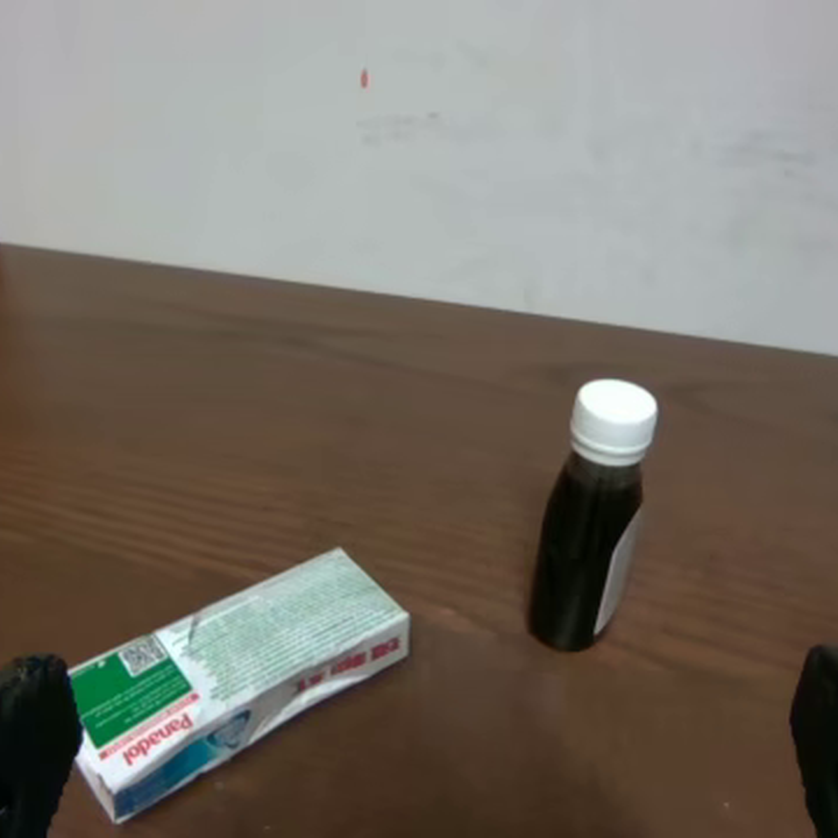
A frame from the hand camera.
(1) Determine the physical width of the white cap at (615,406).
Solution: About 2.9 cm.
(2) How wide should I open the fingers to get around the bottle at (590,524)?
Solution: About 3.4 cm.
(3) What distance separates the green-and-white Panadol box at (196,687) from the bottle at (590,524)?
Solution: About 15.3 cm.
